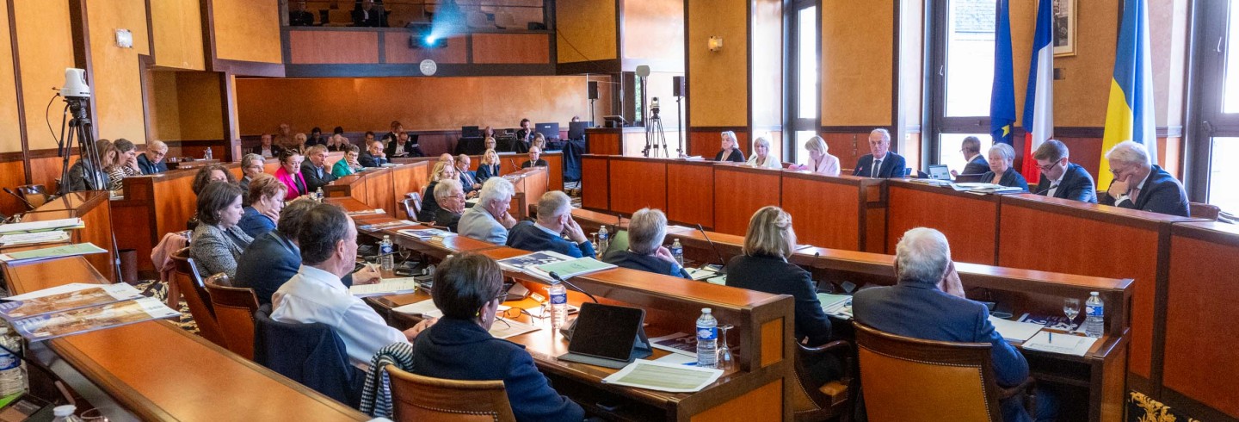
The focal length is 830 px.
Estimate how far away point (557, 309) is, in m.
3.287
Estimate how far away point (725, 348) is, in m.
2.785
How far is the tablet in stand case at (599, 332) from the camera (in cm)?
286.1
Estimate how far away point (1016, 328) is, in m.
3.361
